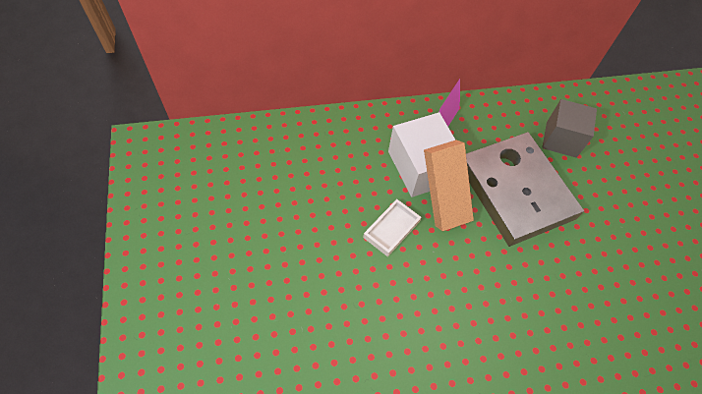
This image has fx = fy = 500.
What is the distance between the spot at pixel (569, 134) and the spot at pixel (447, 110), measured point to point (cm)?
18.2 centimeters
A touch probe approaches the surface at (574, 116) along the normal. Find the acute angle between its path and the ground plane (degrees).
90 degrees
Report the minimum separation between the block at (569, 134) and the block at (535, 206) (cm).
2.2 centimeters
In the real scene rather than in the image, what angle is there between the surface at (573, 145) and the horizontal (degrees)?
90 degrees
